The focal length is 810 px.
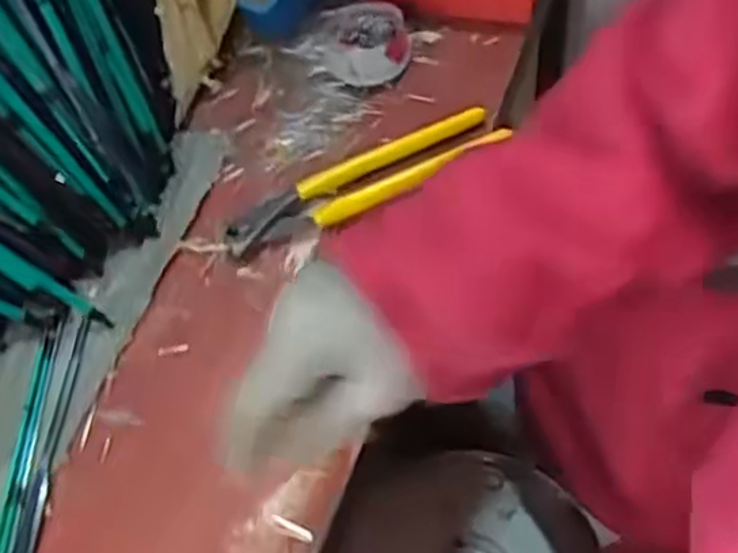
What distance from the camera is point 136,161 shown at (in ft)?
1.72

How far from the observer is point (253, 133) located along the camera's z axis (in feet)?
1.91

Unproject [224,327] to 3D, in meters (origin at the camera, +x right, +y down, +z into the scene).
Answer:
(-0.088, 0.031, 0.500)

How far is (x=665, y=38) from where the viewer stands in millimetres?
332

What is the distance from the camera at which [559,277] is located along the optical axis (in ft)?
1.09

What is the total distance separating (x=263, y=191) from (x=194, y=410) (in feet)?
0.52

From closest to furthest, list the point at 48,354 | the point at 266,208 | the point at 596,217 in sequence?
the point at 596,217 < the point at 48,354 < the point at 266,208

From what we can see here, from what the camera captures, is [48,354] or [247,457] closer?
[247,457]

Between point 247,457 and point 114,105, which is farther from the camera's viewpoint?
point 114,105

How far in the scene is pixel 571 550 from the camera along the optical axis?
0.74 metres

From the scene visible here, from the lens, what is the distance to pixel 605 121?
0.33 meters

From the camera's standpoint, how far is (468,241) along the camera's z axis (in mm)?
323

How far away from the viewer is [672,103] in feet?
1.09

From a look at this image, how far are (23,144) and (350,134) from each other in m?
0.21

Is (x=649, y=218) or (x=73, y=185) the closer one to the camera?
(x=649, y=218)

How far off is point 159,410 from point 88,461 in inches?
1.80

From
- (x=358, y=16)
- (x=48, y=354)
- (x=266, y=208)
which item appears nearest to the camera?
(x=48, y=354)

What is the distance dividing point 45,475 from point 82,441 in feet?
0.09

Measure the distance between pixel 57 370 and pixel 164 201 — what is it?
0.14 metres

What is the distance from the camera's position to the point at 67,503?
44.0cm

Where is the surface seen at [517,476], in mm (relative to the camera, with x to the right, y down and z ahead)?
(146, 196, 794)

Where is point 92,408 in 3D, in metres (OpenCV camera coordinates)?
(-0.158, 0.076, 0.474)

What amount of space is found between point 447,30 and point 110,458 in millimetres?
381
